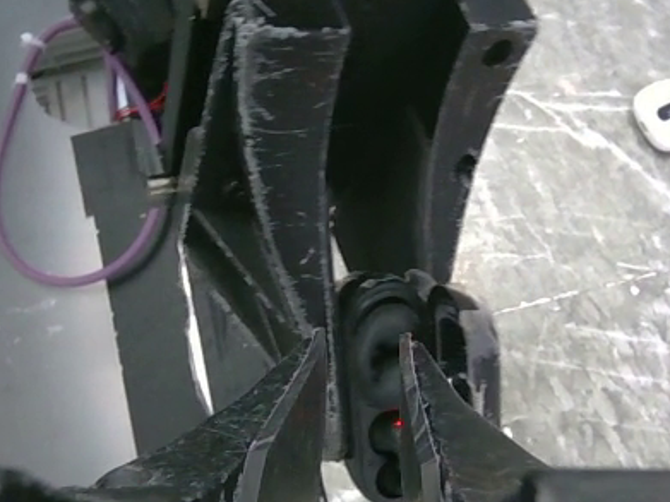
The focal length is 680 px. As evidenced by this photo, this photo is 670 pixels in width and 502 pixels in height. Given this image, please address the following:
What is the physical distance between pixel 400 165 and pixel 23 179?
0.416m

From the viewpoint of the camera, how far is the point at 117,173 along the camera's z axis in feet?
1.669

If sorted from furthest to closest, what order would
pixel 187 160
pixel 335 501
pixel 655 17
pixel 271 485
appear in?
pixel 655 17 > pixel 335 501 > pixel 187 160 > pixel 271 485

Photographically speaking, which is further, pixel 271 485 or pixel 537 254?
pixel 537 254

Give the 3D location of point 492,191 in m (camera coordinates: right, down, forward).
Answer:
(0.120, -0.045, 0.508)

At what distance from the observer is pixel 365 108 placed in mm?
180

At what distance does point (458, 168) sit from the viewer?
175mm

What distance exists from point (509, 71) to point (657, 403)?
1.285 feet

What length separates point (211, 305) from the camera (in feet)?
1.595

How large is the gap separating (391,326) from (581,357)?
351 mm

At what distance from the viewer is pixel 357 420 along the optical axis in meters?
0.178

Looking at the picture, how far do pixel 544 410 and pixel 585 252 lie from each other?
12.2 cm

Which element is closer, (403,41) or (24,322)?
(403,41)

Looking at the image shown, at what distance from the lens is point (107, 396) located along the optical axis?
0.474 meters

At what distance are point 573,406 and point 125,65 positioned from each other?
1.341ft

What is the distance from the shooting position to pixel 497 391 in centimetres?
17.0

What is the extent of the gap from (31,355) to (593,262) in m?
0.410

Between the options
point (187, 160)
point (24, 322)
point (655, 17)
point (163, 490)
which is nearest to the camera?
point (163, 490)

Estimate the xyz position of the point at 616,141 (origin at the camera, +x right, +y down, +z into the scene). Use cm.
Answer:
(22.0, -8.6, 51.5)

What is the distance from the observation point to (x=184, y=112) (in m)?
0.178

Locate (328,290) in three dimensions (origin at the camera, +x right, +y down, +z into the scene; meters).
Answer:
(-0.002, 0.010, 0.170)

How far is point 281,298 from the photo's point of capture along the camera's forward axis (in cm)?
17.9

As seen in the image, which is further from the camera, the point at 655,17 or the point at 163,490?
the point at 655,17
